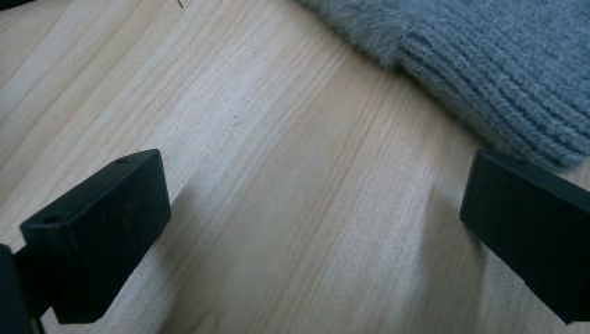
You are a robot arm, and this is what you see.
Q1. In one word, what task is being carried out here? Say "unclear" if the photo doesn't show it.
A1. Unclear

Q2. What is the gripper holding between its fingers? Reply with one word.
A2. Nothing

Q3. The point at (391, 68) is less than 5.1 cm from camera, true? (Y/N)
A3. N

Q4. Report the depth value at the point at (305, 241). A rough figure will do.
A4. 9 cm

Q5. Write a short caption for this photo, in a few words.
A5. Open gripper above wood-grain surface near grey knitted item

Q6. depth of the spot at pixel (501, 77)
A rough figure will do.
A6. 10 cm

